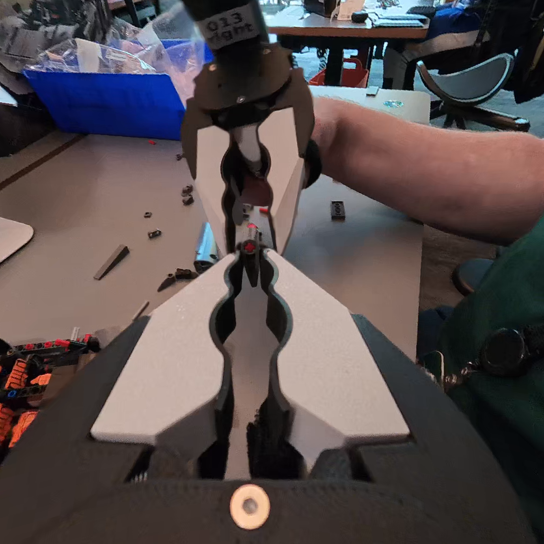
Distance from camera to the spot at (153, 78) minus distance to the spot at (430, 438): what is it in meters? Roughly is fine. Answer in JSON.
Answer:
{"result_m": 0.41}
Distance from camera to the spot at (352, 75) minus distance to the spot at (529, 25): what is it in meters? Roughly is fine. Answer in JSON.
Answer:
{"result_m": 0.75}
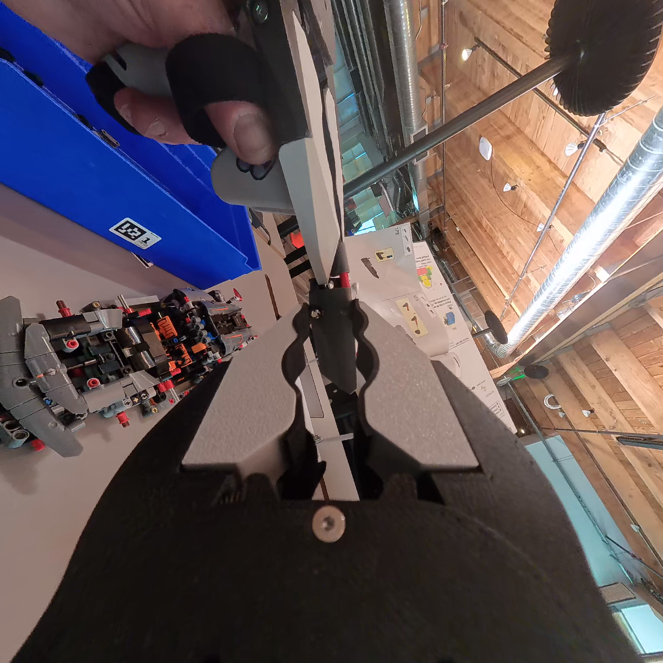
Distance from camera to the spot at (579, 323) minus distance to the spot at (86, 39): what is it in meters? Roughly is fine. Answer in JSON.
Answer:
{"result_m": 2.98}
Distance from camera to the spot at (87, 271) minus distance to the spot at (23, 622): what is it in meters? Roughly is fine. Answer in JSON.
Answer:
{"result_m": 0.12}
